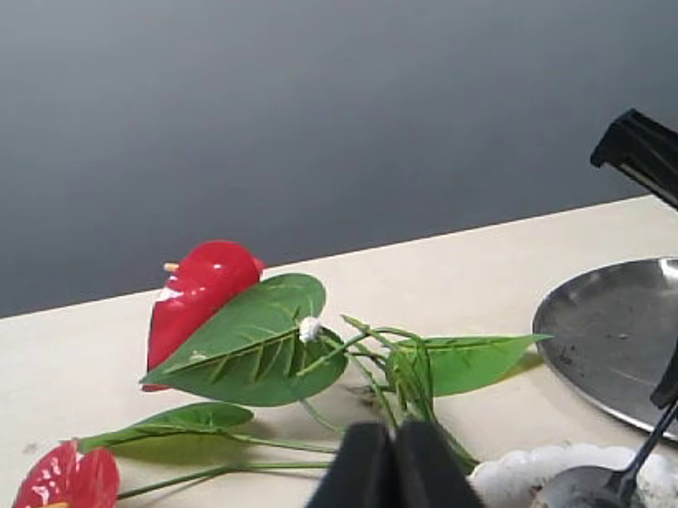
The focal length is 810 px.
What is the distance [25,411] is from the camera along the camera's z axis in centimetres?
55.8

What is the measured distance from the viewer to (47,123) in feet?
2.941

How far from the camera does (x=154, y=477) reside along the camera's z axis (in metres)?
0.468

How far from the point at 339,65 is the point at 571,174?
0.352 metres

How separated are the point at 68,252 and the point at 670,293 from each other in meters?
0.661

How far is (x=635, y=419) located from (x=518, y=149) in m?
0.627

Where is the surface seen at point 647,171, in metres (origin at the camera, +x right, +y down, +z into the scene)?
(0.122, -0.033, 0.317)

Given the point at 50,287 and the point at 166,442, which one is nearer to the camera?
the point at 166,442

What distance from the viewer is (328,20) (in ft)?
3.016

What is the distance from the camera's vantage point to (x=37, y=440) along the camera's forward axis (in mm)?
523

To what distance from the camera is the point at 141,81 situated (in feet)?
2.953

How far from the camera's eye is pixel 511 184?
3.460 feet

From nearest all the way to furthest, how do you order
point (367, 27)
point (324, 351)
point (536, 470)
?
1. point (536, 470)
2. point (324, 351)
3. point (367, 27)

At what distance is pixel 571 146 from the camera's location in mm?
1059

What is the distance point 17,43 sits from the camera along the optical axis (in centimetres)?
86.0

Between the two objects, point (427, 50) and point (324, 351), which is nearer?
point (324, 351)

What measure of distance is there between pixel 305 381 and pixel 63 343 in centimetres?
26.9

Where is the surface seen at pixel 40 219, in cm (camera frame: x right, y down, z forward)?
(-33.3, -3.9, 93.7)

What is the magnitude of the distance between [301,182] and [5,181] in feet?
1.064

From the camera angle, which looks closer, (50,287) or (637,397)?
(637,397)

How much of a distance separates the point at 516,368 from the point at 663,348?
10.3cm

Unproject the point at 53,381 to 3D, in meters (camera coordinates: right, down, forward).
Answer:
(-0.201, 0.090, 0.589)

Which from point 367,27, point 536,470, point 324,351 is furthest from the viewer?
point 367,27
